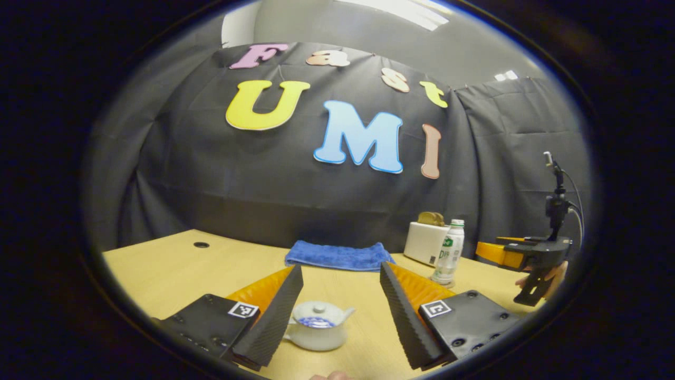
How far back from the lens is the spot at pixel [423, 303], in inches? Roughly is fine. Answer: 3 in
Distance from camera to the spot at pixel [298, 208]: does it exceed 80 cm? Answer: nope
